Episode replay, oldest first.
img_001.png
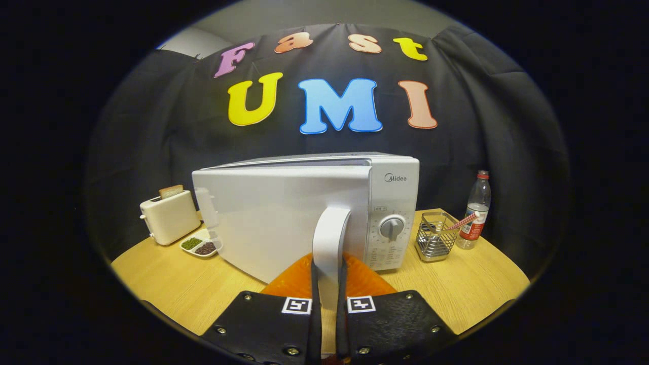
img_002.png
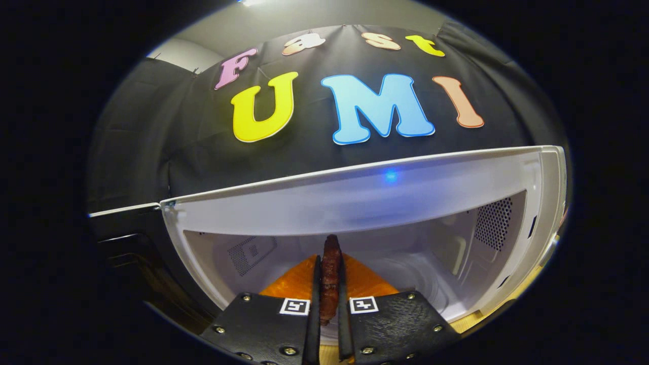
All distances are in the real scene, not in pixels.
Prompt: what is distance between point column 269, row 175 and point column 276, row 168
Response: Looks like 3.4cm.

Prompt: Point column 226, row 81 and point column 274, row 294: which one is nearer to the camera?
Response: Point column 274, row 294 sits closer.

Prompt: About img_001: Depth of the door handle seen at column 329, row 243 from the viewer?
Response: 10.9cm.

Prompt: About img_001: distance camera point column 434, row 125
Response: Estimated at 58.8cm.

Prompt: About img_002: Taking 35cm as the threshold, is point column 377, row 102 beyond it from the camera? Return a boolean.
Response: True

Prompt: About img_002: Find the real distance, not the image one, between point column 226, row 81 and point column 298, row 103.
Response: Looks like 55.3cm.

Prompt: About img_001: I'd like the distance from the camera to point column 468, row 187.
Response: That's 59.9cm.

